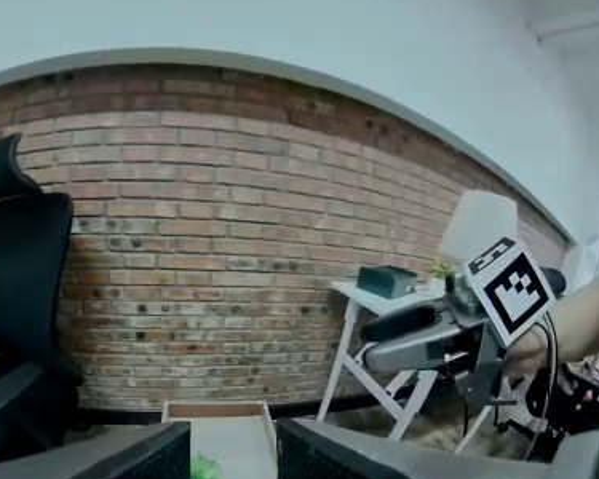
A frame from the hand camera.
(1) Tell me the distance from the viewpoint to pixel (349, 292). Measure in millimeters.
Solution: That's 856 millimeters.
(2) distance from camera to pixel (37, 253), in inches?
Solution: Looks like 16.3 inches.
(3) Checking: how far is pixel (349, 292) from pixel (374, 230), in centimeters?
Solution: Roughly 33.6 centimeters.
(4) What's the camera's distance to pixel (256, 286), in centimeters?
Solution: 88.4 centimeters, roughly.
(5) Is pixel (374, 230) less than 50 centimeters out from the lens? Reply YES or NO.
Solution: NO
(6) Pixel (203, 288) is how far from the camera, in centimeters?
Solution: Roughly 80.5 centimeters from the viewpoint.
